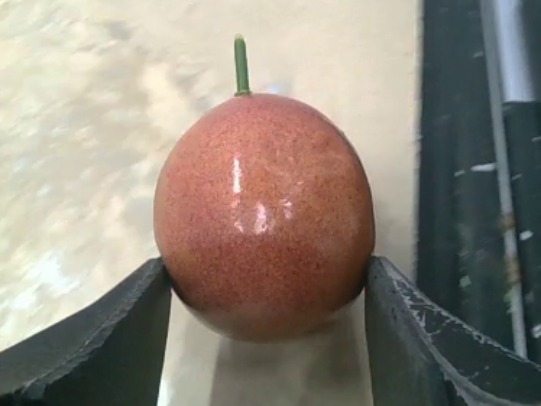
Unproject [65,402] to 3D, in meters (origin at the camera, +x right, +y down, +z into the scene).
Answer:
(-0.028, 0.027, 0.079)

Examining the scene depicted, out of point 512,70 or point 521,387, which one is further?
point 512,70

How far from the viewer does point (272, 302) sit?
119 mm

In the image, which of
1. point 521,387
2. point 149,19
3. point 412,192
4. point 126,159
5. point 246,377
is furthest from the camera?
point 149,19

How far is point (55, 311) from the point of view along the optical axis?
18.6 centimetres

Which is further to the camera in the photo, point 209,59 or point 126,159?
point 209,59

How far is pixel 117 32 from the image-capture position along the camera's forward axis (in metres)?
0.27

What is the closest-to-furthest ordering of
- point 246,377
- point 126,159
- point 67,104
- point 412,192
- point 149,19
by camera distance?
point 246,377, point 412,192, point 126,159, point 67,104, point 149,19

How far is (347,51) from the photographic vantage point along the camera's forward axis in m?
0.24

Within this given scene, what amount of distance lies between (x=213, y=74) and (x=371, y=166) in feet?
0.28

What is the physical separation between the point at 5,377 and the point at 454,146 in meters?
0.17

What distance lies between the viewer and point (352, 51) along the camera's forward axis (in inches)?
9.63

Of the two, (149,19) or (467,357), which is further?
(149,19)

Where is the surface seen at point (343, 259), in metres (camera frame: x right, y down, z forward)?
(0.016, 0.012, 0.124)

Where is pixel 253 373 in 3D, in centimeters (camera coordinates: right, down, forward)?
(-0.5, 4.9, 16.6)

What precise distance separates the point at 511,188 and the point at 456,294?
0.152 ft

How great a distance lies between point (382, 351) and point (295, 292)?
0.92 inches

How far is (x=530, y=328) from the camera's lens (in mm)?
163

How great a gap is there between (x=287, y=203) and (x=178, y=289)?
0.04 m

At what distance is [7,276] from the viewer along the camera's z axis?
7.70 inches

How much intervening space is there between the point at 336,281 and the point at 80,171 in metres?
0.13

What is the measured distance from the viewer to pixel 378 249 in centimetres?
18.5

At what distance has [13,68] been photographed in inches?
10.32
